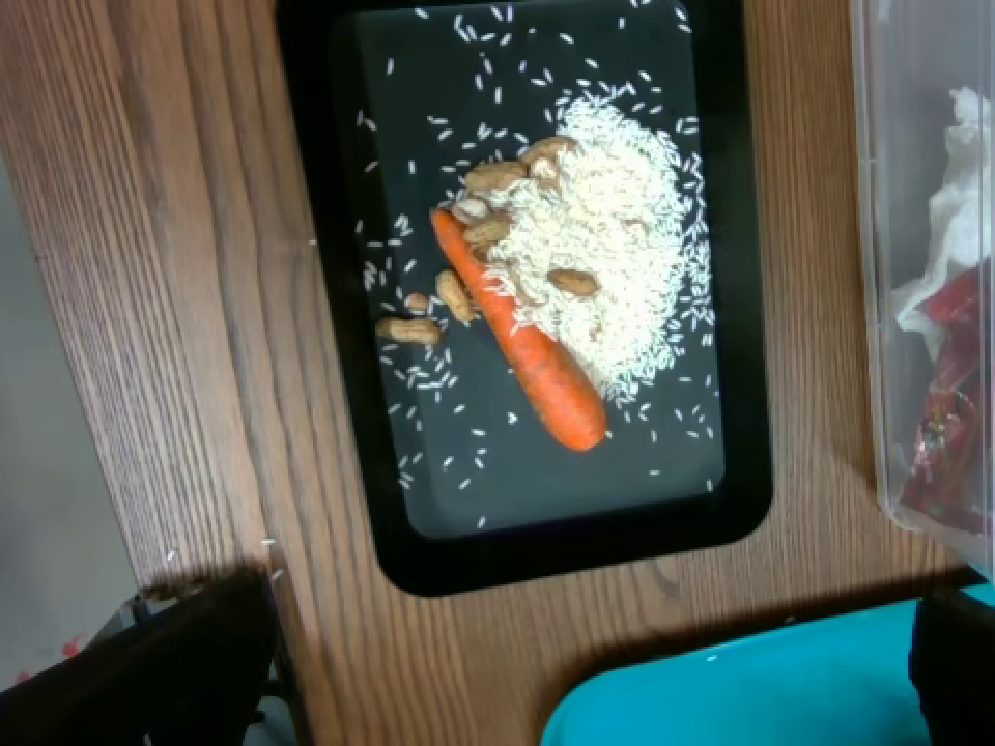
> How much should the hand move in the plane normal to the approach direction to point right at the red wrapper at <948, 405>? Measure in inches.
right 6.7 in, down 3.2 in
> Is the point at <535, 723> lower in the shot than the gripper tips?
yes
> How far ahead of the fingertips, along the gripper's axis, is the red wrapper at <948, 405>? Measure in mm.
212 mm
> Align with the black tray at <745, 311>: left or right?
right
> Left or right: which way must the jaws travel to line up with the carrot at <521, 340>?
left
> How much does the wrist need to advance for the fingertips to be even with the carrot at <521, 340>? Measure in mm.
209 mm
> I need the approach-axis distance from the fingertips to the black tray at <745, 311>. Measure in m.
0.251 m
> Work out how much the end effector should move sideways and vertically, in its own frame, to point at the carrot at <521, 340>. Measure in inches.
left 1.3 in, down 1.9 in
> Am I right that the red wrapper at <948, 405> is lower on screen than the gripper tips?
no
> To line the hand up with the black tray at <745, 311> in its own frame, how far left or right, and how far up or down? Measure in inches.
right 3.0 in, down 1.9 in
